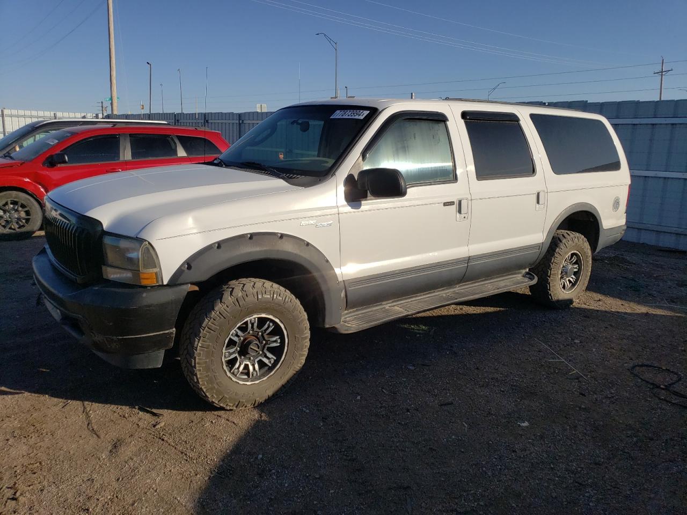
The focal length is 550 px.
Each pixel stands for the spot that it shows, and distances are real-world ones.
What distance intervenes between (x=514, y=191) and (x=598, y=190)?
1525mm

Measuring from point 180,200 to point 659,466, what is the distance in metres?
3.29

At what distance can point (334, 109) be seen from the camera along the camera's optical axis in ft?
14.9

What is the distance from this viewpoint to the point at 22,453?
3.06m

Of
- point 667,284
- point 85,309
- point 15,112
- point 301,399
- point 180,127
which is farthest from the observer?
point 15,112

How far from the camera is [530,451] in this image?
3.30 metres

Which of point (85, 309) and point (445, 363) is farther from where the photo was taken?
point (445, 363)

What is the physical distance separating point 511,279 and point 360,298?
6.34 feet

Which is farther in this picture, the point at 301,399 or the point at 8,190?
the point at 8,190

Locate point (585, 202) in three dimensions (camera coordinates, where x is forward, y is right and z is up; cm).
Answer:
(585, 259, 59)

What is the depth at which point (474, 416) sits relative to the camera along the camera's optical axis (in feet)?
12.1

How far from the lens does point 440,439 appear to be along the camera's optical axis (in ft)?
11.2

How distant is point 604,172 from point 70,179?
25.2 ft

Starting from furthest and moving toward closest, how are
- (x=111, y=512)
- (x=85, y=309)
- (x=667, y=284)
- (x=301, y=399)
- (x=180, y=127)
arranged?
(x=180, y=127), (x=667, y=284), (x=301, y=399), (x=85, y=309), (x=111, y=512)

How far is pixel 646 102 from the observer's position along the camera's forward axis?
9.93m

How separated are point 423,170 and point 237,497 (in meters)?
2.76

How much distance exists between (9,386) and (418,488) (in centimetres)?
286

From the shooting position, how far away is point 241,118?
18.5 metres

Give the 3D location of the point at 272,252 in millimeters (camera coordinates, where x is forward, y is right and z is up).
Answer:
(3525, -455, 29)

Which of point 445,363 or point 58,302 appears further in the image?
point 445,363

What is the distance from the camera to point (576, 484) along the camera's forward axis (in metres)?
3.01

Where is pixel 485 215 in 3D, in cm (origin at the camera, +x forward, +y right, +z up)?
(483, 126, 37)

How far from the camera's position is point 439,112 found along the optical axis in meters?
4.59
